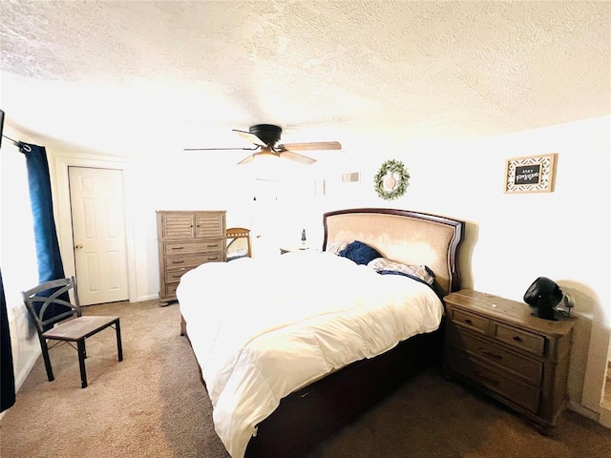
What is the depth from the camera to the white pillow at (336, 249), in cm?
377.1
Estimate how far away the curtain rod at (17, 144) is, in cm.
259.2
